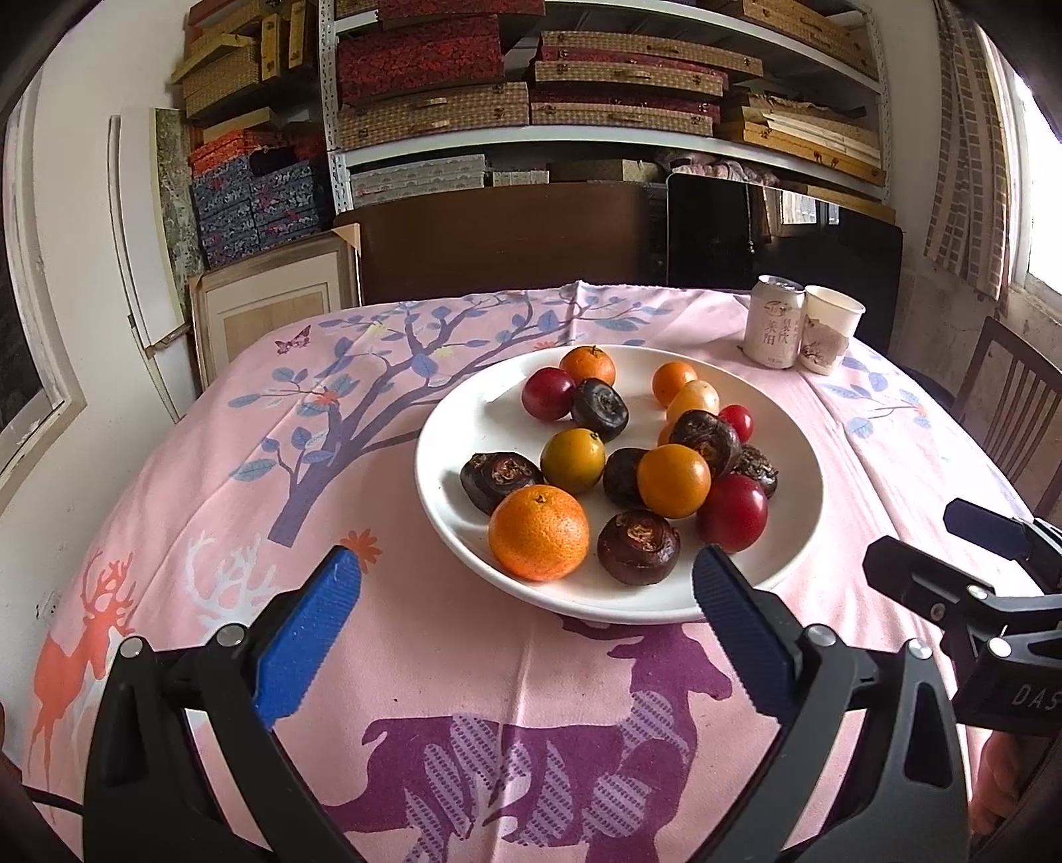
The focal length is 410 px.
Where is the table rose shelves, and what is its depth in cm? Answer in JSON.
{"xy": [597, 98], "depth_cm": 86.3}
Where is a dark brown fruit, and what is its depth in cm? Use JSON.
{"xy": [637, 547], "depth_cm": 18.1}
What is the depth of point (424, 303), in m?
0.550
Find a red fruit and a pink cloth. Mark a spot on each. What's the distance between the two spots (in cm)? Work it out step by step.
Red fruit: pixel (547, 392), depth ≈ 28.7 cm
Pink cloth: pixel (424, 664), depth ≈ 16.6 cm
Difference in the image plane ≈ 15.2 cm
Depth difference = 28.7 − 16.6 = 12.1 cm
Distance = √(difference in the image plane² + depth difference²) = √(15.2² + 12.1²) = 19.4 cm
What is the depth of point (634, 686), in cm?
15.3
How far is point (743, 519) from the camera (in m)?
0.182
